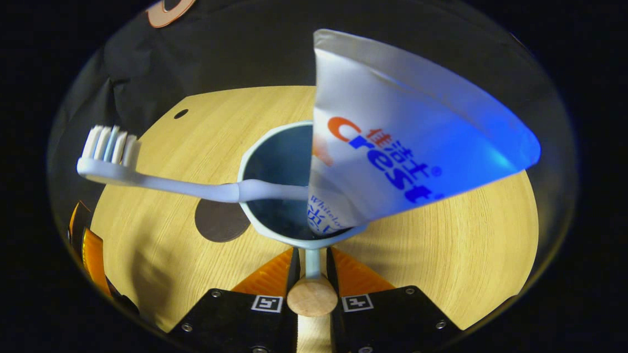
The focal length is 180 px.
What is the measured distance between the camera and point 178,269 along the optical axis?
0.677ft

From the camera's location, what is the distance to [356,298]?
71 millimetres

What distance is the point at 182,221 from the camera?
26.6 centimetres

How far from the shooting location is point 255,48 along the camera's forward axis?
346 millimetres

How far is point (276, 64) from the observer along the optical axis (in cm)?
40.9

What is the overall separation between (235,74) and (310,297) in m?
0.64

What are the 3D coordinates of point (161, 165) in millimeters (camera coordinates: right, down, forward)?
(-442, -32, 369)

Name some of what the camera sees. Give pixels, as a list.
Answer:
- toothpaste tube (397, 135)

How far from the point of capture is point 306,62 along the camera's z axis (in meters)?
0.42

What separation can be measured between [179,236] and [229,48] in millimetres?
561

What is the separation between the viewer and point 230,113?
0.45 m

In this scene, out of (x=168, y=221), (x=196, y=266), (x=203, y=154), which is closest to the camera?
(x=196, y=266)

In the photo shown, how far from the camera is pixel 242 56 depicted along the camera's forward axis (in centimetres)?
37.4

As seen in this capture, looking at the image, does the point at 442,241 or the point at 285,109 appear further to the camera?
the point at 285,109

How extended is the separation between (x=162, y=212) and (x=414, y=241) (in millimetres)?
500

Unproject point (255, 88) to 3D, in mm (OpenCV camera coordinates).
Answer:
(-194, -331, 501)

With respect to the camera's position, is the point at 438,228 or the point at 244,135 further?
the point at 244,135

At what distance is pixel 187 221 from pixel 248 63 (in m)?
0.51
